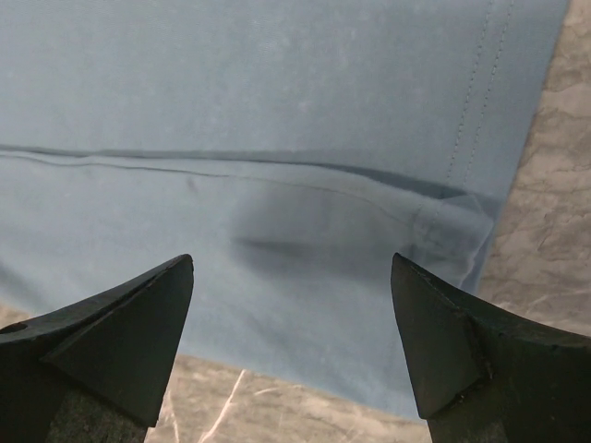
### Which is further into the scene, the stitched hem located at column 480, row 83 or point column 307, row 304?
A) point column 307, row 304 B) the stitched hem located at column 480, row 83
A) point column 307, row 304

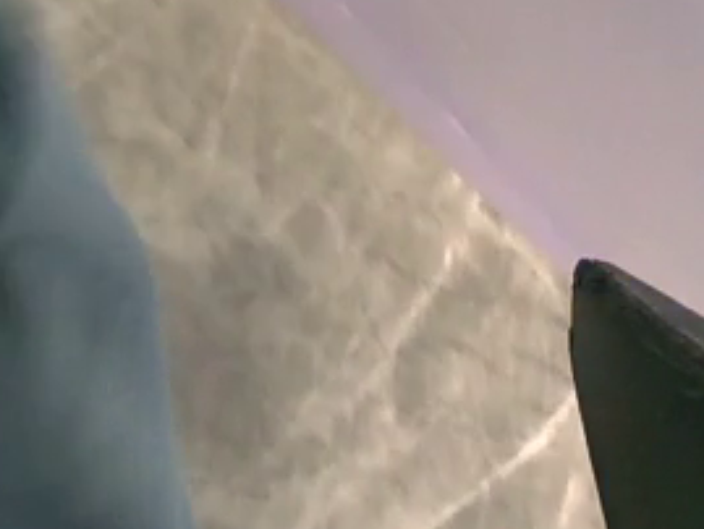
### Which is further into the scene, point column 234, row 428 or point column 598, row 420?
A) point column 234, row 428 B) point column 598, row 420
A) point column 234, row 428

